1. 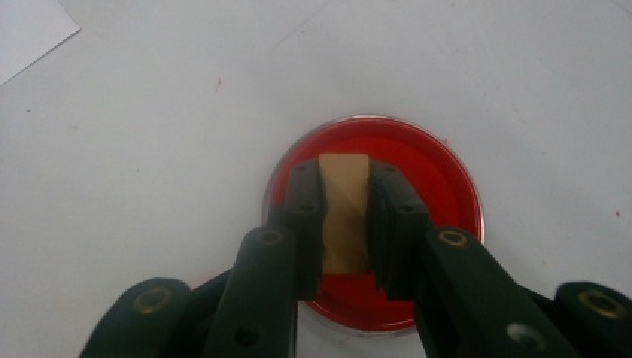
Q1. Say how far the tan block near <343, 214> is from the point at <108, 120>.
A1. Approx. 11.3 centimeters

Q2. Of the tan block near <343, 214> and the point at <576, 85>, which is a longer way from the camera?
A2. The point at <576, 85>

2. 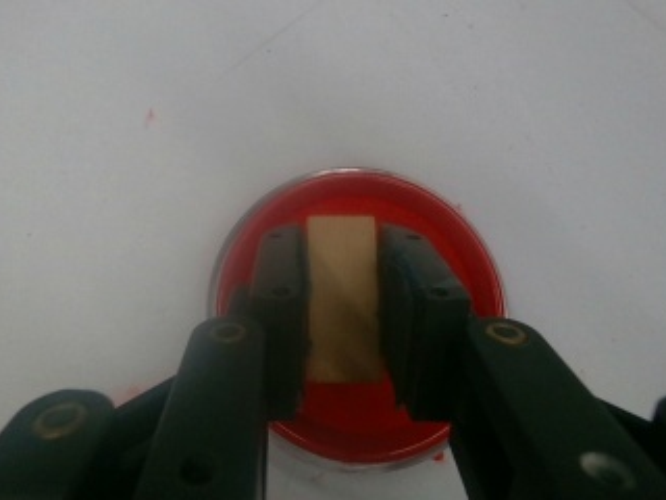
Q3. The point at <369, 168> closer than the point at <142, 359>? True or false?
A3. False

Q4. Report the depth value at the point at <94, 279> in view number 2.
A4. Approx. 12.5 centimeters

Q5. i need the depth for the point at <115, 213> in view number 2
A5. Approx. 13.1 centimeters

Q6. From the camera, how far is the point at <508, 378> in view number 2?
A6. Approx. 6.2 centimeters

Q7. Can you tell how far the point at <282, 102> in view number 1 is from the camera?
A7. Approx. 14.2 centimeters

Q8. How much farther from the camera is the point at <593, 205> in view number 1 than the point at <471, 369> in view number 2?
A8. 6.3 centimeters

